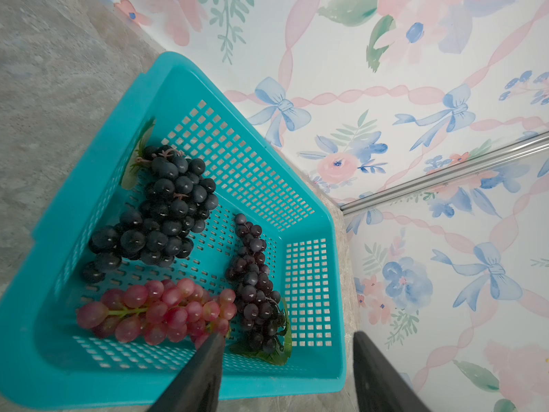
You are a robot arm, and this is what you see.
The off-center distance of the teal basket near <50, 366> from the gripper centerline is 104 millimeters to the left.
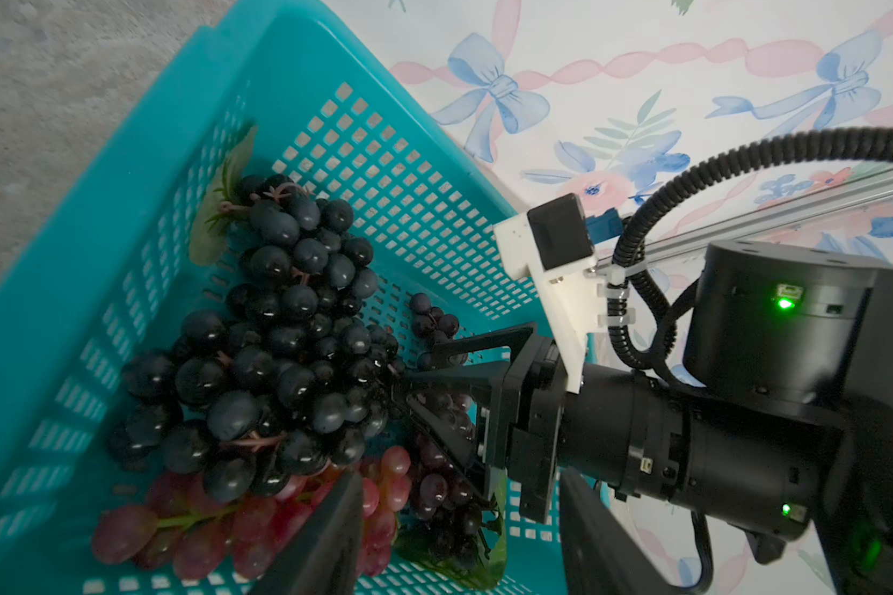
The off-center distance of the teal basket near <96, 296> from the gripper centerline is 92 millimeters to the left.
